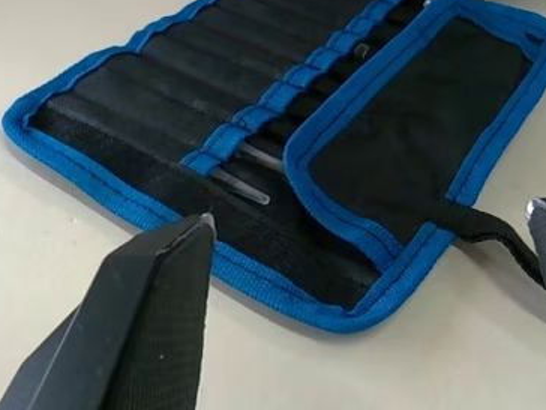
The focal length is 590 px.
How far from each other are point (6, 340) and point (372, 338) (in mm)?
106

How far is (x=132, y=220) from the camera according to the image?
20.0cm

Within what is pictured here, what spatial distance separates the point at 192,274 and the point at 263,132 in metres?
0.14

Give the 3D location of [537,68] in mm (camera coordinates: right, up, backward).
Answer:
(122, 63, -259)

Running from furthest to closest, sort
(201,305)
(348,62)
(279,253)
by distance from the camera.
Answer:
(348,62) → (279,253) → (201,305)

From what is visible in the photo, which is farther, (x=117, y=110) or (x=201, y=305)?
(x=117, y=110)

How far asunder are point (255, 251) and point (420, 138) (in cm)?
8.2

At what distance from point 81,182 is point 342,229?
92mm

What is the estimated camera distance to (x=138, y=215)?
201 millimetres

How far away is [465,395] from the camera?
0.17m

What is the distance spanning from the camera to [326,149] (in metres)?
0.22

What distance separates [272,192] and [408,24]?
12.3 centimetres

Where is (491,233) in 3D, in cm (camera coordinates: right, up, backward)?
(7.4, -0.9, -19.6)

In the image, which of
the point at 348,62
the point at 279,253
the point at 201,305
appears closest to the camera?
the point at 201,305

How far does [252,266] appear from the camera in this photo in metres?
0.19

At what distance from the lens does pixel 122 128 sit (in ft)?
0.73

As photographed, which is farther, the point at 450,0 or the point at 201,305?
the point at 450,0

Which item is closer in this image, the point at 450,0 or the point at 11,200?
the point at 11,200

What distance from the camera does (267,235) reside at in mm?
197

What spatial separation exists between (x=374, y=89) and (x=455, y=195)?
0.06m

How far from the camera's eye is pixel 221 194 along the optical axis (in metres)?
0.21

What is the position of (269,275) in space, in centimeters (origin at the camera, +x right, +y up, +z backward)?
(-0.1, -2.1, -18.5)

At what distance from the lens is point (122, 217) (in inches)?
7.98
